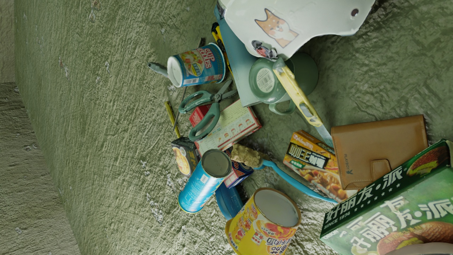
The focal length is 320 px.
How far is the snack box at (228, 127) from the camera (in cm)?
73.3
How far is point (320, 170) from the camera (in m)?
0.586
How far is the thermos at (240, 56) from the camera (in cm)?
66.7
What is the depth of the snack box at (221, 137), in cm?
79.2
